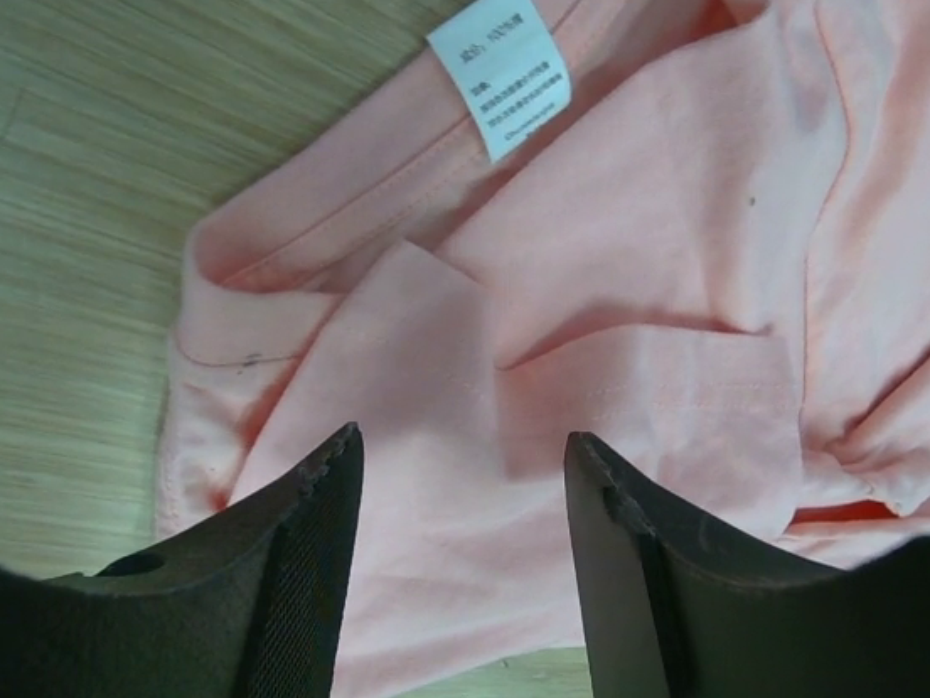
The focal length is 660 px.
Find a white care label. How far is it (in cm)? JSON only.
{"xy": [499, 51], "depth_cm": 15.2}
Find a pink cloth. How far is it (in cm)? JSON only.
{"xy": [705, 277], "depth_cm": 20.4}
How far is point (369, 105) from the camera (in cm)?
15.3
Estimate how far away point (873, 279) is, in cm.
24.7
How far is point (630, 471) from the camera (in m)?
0.113
